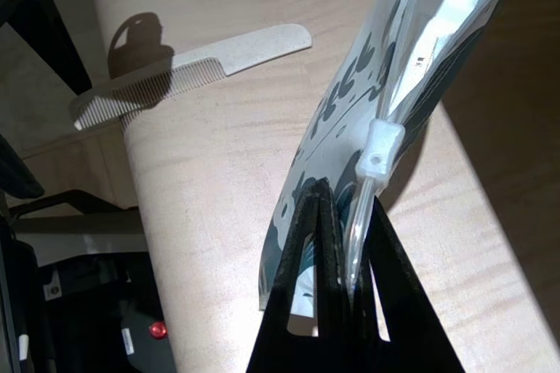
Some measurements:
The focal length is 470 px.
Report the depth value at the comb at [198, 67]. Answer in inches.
Somewhere near 12.6 in.
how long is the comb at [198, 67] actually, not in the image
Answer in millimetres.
That's around 169 mm.
